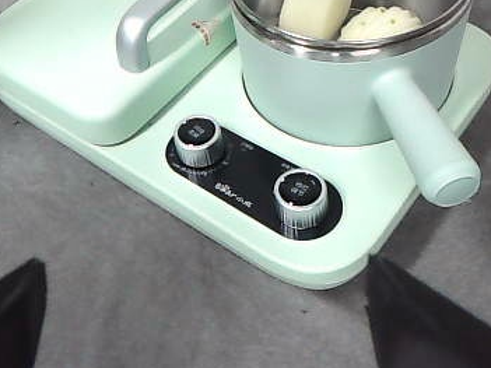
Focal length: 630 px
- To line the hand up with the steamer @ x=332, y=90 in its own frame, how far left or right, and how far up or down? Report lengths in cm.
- You'd move 7.9 centimeters right and 4.7 centimeters down.
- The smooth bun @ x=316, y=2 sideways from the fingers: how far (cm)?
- 7.7 centimeters right, roughly.
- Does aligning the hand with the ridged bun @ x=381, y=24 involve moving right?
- yes
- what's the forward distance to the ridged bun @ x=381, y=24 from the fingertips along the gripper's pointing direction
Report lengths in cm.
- 29.5 centimeters from the fingertips.
